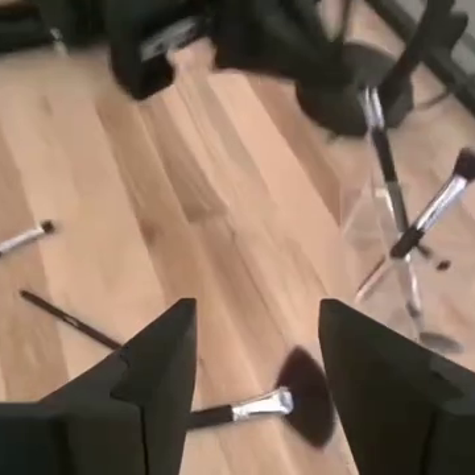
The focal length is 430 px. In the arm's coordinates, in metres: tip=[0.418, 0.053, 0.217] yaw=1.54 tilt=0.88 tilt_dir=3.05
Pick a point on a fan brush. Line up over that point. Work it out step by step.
Fan brush: pixel (280, 399)
Where the gripper would land: (212, 422)
Gap right in the image: about 0.051 m
Gap up in the image: about 0.017 m
Image right, in the arm's axes = (cos(yaw), sin(yaw)) = (cos(1.54), sin(1.54)) = (0.031, 1.000)
Image up, in the arm's axes = (-sin(yaw), cos(yaw)) = (-1.000, 0.031)
Move = gap right * image right + gap up * image up = 0.051 * (0.031, 1.000) + 0.017 * (-1.000, 0.031) = (-0.015, 0.052) m
Target = tip + move = (0.418, 0.053) + (-0.015, 0.052) = (0.403, 0.105) m
Distance to move = sqrt((-0.015)^2 + 0.052^2) = 0.054 m
Lined up before the move (within 0.02 m)? 0.054 >= 0.02, so no
